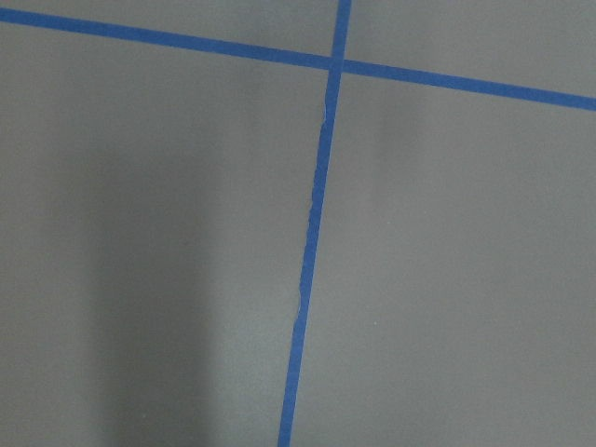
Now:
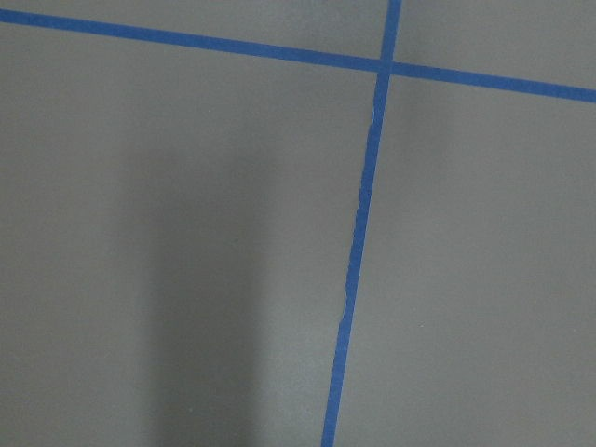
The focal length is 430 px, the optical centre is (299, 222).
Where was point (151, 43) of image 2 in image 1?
[89, 36]
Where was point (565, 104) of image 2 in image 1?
[511, 103]
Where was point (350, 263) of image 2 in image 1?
[304, 263]
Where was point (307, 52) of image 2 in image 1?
[256, 48]
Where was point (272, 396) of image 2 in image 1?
[227, 398]
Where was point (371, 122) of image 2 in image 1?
[322, 121]
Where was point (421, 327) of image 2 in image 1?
[374, 324]
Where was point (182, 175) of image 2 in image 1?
[127, 176]
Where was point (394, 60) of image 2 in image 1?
[345, 57]
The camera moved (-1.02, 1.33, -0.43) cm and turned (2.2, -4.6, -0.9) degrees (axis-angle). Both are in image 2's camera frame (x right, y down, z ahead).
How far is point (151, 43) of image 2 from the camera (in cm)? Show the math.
Match in image 1: (89, 36)
Lens distortion: small
Without the rotation = (89, 36) rotated by (-2.2, 4.6, 0.9) degrees = (136, 58)
Shift in x = 136 − 151 = -15 px
Pixels from centre = 136 − 299 = -163 px
Depth = (focal length × move right − pixels from centre × move ahead) / shift = (430 × (-1.02) − (-163) × (-0.43)) / (-15) = (-438.6 − 70.09) / (-15) = -508.69 / (-15) = 33.9 cm
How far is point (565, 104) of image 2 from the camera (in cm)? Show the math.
Match in image 1: (511, 103)
Lens distortion: small
Without the rotation = (511, 103) rotated by (-2.2, 4.6, 0.9) degrees = (555, 119)
Shift in y = 119 − 104 = 15 px
Pixels from centre = 119 − 222 = -103 px
Depth = (focal length × move down − pixels from centre × move ahead) / shift = (430 × 1.33 − (-103) × (-0.43)) / 15 = (571.9 − 44.29) / 15 = 527.61 / 15 = 35.2 cm
